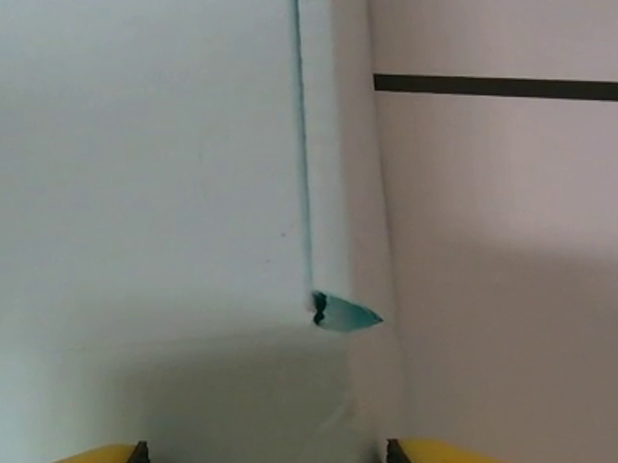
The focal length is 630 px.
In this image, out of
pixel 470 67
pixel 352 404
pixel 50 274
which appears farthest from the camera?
pixel 470 67

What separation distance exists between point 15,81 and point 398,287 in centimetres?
8.5

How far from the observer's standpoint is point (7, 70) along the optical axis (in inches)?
4.67

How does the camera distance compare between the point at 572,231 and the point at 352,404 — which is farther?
the point at 572,231

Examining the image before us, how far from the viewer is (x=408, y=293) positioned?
12.4cm

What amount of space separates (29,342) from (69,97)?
4.5 centimetres

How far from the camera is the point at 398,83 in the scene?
136mm

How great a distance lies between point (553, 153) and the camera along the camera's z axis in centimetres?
12.3

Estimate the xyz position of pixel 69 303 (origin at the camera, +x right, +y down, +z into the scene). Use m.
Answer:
(-0.041, 0.012, 0.105)

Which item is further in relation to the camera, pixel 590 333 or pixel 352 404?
pixel 590 333

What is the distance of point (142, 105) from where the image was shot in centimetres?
10.7

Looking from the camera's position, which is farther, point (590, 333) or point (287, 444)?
point (590, 333)

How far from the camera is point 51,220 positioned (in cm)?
11.0

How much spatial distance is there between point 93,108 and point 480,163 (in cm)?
7.4

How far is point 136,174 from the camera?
10.5 centimetres

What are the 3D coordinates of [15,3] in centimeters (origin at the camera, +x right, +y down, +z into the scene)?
(-5.8, -4.5, 12.1)

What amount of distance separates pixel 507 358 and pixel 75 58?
96 mm

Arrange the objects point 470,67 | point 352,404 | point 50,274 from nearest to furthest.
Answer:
point 352,404, point 50,274, point 470,67

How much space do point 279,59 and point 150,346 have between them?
5.0 cm

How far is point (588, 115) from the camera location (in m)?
0.123

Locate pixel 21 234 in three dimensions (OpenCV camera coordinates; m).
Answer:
(-0.053, 0.001, 0.112)

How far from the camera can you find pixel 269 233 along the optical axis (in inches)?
3.76
